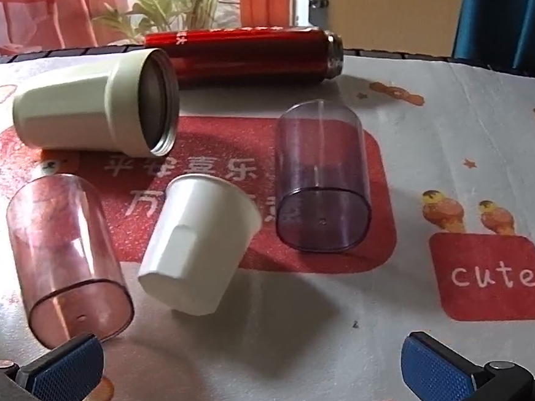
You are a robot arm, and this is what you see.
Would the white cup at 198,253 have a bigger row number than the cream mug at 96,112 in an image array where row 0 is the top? yes
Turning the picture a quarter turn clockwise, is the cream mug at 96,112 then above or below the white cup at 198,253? above
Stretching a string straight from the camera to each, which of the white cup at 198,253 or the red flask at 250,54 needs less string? the white cup
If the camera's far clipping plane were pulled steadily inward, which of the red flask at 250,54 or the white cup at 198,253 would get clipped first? the red flask
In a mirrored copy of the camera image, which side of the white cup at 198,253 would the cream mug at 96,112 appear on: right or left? right
